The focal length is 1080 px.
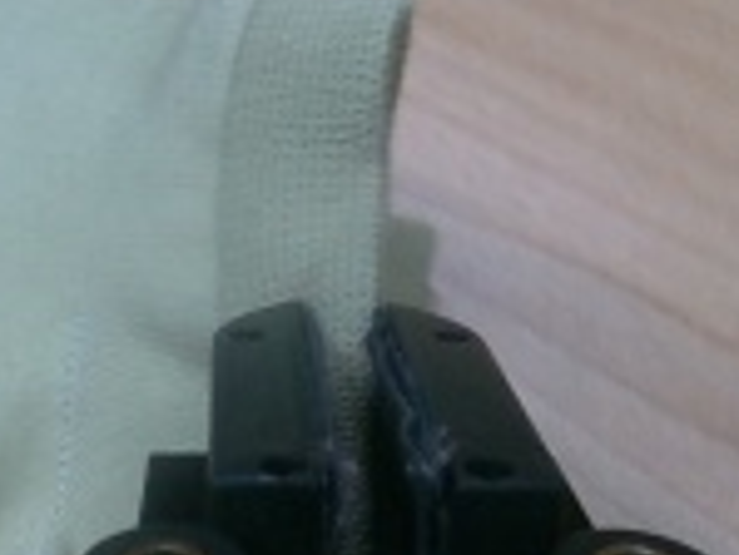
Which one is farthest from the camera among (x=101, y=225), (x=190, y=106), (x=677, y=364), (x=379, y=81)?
(x=677, y=364)

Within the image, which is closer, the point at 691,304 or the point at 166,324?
the point at 166,324

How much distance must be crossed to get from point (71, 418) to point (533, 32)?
0.118m

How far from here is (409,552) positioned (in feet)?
0.258

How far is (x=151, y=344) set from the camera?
0.139m

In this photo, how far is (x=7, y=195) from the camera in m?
0.162

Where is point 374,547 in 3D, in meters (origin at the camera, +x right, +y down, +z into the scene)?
(0.000, 0.023, 0.091)

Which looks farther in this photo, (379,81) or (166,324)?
(166,324)

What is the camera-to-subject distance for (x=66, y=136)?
0.164 m

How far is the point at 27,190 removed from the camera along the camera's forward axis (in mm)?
162

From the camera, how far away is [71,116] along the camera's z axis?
16.5 centimetres

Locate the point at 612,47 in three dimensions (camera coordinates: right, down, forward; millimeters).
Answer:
(44, -42, 209)

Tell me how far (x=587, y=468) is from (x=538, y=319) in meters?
0.026

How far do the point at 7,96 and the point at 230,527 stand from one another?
0.379 ft

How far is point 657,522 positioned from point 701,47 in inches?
3.59

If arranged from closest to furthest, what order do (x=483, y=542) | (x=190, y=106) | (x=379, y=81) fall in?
1. (x=483, y=542)
2. (x=379, y=81)
3. (x=190, y=106)

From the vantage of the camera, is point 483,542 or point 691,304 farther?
point 691,304

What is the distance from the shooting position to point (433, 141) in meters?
0.199

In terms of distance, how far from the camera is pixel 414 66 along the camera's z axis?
0.208 meters

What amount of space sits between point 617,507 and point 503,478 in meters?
0.095

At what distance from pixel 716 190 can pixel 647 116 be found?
0.019 metres

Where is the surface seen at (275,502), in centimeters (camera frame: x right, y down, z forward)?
(-0.7, 1.6, 7.4)

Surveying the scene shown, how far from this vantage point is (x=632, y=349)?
0.587ft
